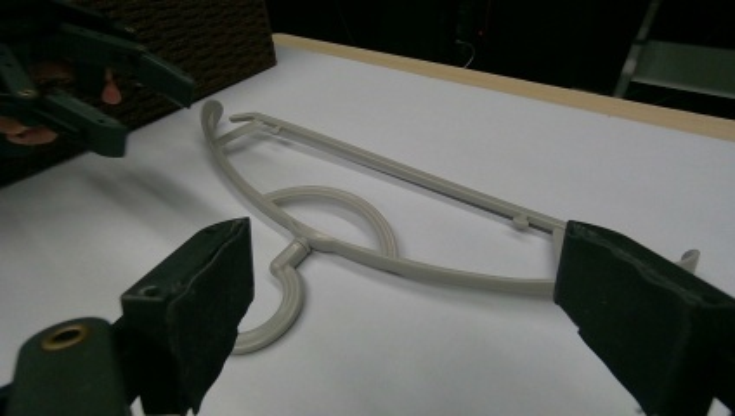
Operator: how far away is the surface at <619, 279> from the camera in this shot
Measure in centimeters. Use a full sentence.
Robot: The camera sees the surface at <619, 279> at a depth of 7.5 cm.
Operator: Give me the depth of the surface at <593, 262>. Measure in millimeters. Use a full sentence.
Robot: Measured from the camera, the surface at <593, 262> is 82 mm away.
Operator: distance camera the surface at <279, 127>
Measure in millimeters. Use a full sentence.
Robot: Measured from the camera, the surface at <279, 127> is 384 mm away.
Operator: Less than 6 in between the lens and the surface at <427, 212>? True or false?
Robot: False
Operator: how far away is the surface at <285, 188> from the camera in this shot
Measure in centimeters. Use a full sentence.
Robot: From the lens, the surface at <285, 188> is about 31.1 cm away.
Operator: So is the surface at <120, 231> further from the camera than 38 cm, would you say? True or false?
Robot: False
